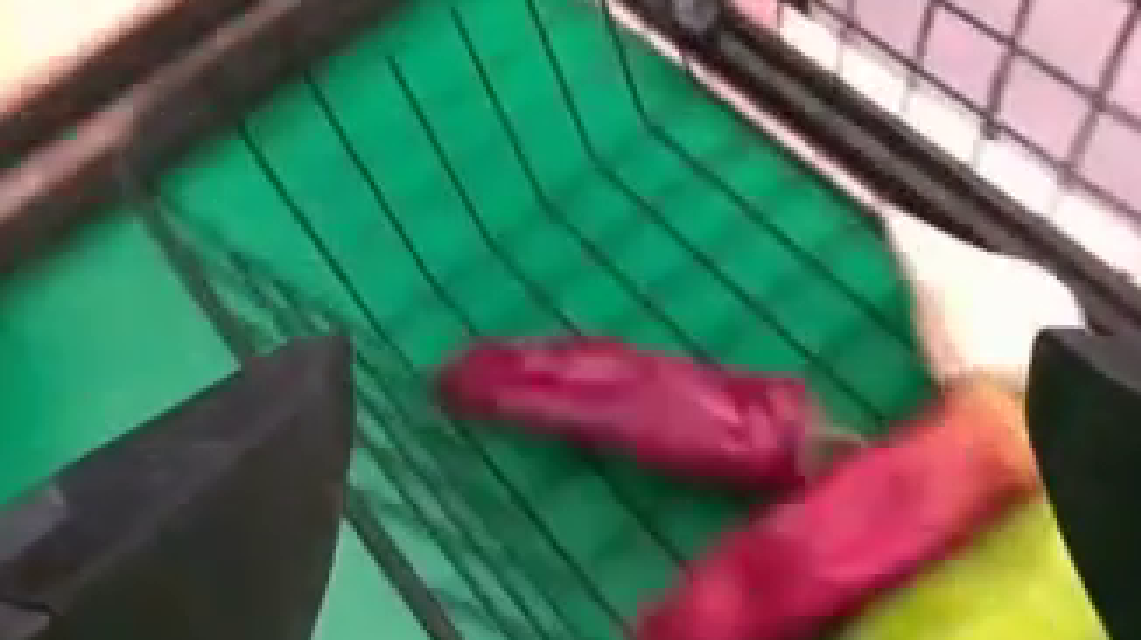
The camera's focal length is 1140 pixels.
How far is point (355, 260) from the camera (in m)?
0.437
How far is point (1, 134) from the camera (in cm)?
49.3
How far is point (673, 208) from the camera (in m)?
0.426
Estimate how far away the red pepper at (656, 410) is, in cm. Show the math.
Actual size ~ 12.2 cm
Edges: (448, 367), (815, 443)
Size in pixels = sqrt((815 - 448)**2 + (443 - 367)**2) = 375 px
Distance from the camera = focal length * actual size / size in pixels = 1140 * 12.2 / 375 = 37.1 cm
